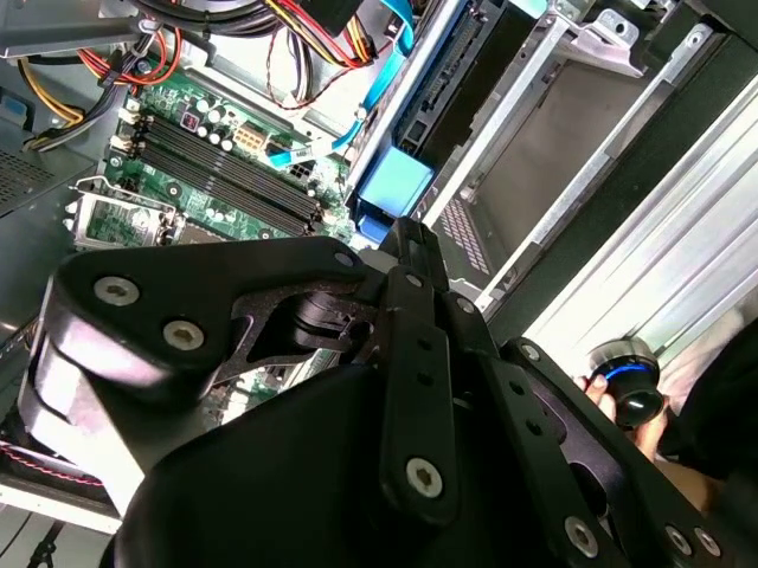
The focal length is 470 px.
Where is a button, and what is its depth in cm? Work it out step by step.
Pixel: (628, 383)
Opposite edges: (609, 341), (651, 418)
Apparent size = sqrt((651 - 609)^2 + (418 - 341)^2) = 88 px
Actual size: about 7.5 cm
Depth = focal length * actual size / apparent size = 470 * 7.5 / 88 = 40.1 cm
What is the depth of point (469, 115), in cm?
19.0
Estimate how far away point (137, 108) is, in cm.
31.3
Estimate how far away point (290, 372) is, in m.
0.434
